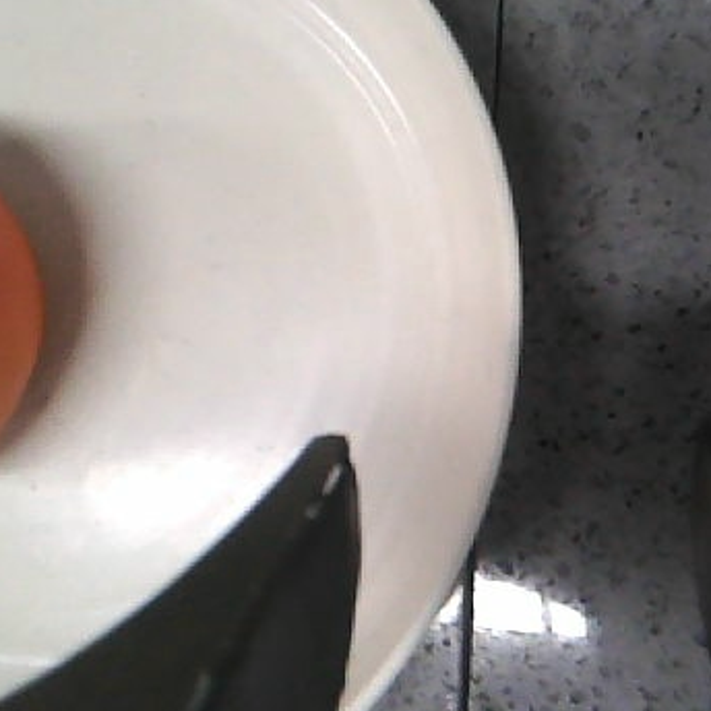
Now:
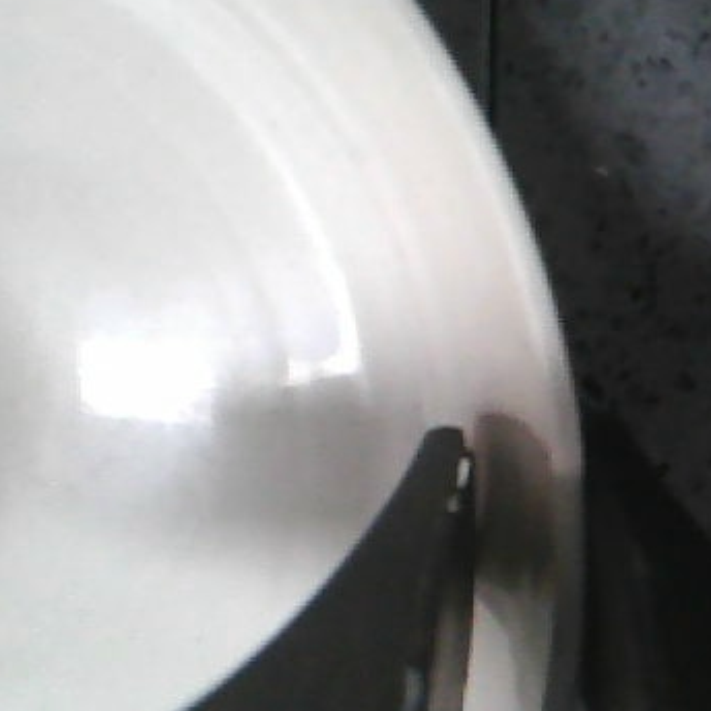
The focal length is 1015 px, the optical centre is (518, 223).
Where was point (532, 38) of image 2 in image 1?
[521, 67]
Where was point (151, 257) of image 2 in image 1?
[281, 188]
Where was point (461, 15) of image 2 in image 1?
[479, 53]
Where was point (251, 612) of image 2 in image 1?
[325, 420]
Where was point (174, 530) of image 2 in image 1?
[279, 366]
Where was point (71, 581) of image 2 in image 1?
[205, 403]
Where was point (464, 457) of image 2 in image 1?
on the gripper
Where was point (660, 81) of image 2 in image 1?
[597, 94]
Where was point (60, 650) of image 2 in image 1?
[192, 451]
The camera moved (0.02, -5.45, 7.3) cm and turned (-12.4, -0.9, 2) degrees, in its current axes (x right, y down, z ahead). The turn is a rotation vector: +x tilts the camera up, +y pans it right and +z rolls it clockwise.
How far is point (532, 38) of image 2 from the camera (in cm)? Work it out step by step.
Same point in image 1: (521, 67)
Lens distortion: small
Corrected for the turn = (521, 67) rotated by (12.4, 0.9, -2) degrees = (528, -170)
Parallax in y = -170 − 38 = -208 px
Pixels from centre = -170 − 223 = -393 px
Depth = (focal length × move down − pixels from centre × move ahead) ÷ parallax = (1015 × (-5.45) − (-393) × 7.3) ÷ (-208) = (-5531.75 − (-2868.9)) ÷ (-208) = -2662.85 ÷ (-208) = 12.8 cm
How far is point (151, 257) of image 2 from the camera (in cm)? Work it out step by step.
Same point in image 1: (281, 188)
Lens distortion: small
Corrected for the turn = (281, 188) rotated by (12.4, 0.9, -2) degrees = (286, -28)
Parallax in y = -28 − 257 = -285 px
Pixels from centre = -28 − 223 = -251 px
Depth = (focal length × move down − pixels from centre × move ahead) ÷ parallax = (1015 × (-5.45) − (-251) × 7.3) ÷ (-285) = (-5531.75 − (-1832.3)) ÷ (-285) = -3699.45 ÷ (-285) = 13.0 cm
